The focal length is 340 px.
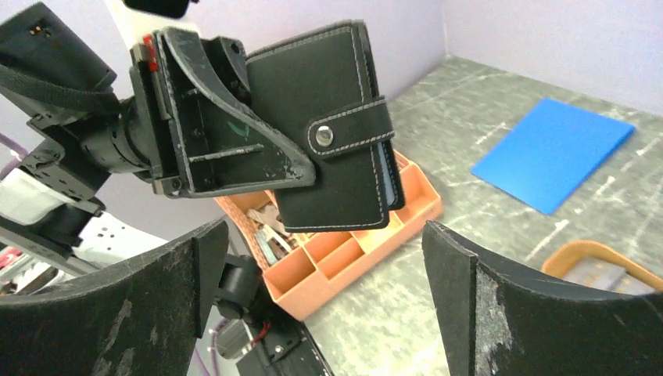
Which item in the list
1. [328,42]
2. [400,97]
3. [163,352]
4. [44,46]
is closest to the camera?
[163,352]

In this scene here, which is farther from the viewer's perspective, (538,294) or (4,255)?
(4,255)

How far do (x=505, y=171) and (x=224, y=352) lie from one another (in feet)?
1.972

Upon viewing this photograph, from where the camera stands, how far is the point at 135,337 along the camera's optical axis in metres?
0.084

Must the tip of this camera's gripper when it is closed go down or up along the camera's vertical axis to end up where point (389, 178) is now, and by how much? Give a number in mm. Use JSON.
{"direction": "up", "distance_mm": 23}

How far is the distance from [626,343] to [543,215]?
58.2 centimetres

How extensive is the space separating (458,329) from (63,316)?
0.102 metres

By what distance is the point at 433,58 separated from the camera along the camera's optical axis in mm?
931

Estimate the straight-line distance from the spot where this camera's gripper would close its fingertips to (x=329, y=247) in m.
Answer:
0.452

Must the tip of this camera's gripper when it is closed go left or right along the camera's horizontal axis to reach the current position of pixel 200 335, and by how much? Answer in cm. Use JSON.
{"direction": "left", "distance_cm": 4.5}

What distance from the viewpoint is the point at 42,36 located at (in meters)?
0.213

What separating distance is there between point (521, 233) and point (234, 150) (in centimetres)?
50.6

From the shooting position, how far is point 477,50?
0.849 metres

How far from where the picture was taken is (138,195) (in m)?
0.701

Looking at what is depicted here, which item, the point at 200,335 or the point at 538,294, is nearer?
the point at 538,294

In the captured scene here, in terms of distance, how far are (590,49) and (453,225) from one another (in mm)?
418

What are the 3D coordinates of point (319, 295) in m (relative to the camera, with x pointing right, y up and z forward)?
(-0.031, -0.184, 0.572)

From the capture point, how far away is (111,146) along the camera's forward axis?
24.8 cm

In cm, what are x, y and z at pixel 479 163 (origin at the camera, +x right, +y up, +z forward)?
(27.6, 4.5, 65.7)

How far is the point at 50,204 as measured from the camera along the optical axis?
1.219ft

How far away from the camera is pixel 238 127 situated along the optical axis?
0.199 meters

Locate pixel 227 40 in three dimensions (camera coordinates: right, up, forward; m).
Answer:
(-0.072, 0.096, 0.221)

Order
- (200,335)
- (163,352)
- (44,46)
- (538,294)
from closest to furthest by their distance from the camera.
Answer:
(538,294) → (163,352) → (200,335) → (44,46)

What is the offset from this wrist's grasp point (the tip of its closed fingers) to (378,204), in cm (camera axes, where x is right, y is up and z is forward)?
(2.7, 0.9, 3.0)

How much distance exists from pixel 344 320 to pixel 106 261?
14.21 inches

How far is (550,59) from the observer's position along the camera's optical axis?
697 mm

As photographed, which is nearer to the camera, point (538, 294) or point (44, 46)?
point (538, 294)
